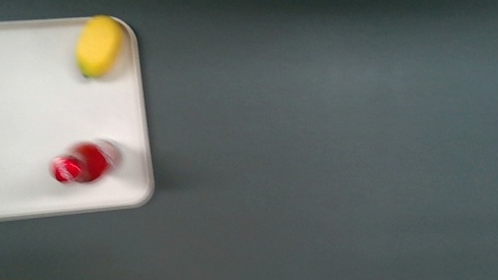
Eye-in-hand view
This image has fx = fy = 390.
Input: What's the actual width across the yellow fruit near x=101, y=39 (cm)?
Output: 4.9 cm
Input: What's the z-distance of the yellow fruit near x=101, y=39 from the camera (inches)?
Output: 19.6 in
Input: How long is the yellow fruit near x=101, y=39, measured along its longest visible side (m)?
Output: 0.083 m
